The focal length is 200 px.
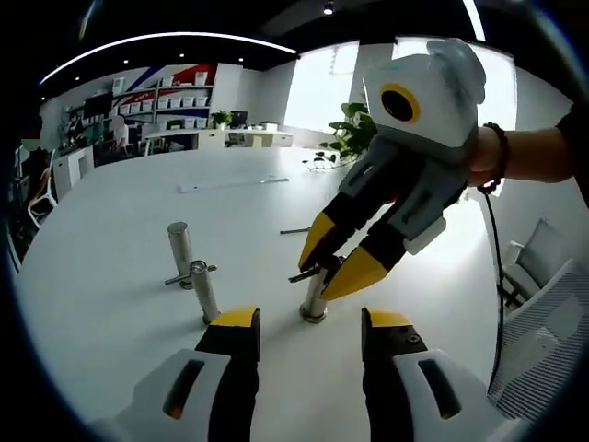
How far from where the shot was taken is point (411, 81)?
72 mm

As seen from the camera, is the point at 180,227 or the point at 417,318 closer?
the point at 180,227

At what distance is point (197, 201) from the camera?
1.095 ft

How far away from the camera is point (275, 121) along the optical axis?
426.0cm

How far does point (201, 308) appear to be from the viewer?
14.8cm

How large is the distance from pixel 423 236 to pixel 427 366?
0.261 ft

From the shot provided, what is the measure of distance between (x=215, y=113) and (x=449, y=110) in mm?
3630

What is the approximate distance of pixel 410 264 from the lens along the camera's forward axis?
27.1 cm

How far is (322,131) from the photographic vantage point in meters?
3.239

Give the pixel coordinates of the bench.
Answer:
[110,304]

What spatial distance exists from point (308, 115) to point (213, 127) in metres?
1.830

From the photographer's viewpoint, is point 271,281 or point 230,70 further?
point 230,70

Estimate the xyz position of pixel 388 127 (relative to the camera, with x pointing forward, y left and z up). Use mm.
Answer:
(119, -60, 70)

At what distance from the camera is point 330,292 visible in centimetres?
12.8

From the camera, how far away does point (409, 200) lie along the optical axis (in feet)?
0.381

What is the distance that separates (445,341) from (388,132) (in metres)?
0.221

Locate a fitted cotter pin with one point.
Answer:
(189,273)

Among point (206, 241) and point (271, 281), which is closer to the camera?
point (271, 281)

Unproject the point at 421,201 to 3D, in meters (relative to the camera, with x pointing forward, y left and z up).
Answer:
(0.111, -0.075, 0.015)
